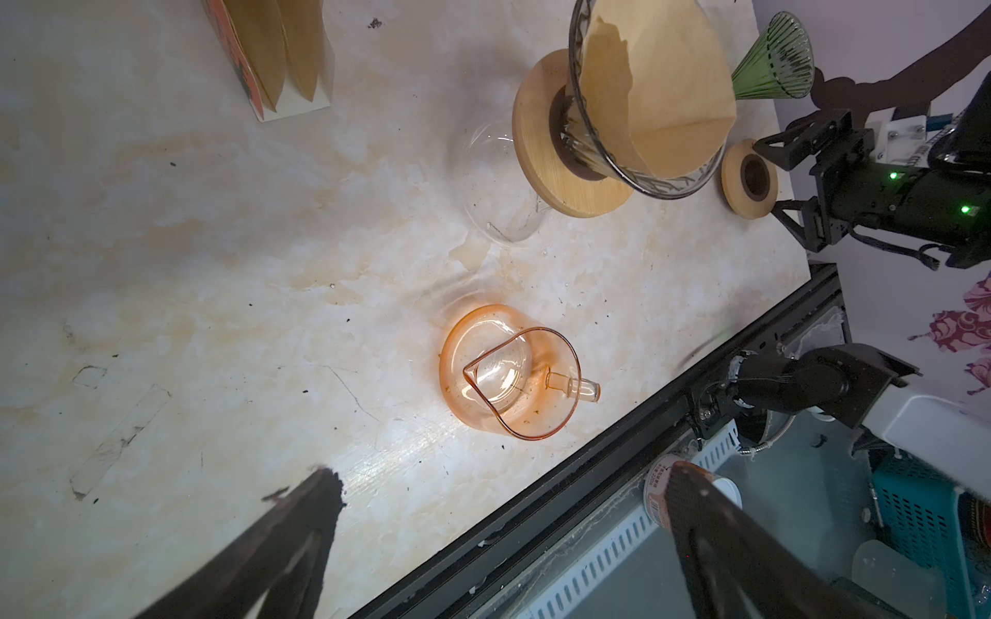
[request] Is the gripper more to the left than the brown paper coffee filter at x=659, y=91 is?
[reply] yep
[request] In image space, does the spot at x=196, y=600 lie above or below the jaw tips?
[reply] below
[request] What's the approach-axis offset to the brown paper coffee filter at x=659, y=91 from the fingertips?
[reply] 17 cm
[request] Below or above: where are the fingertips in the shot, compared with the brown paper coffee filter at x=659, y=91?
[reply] below
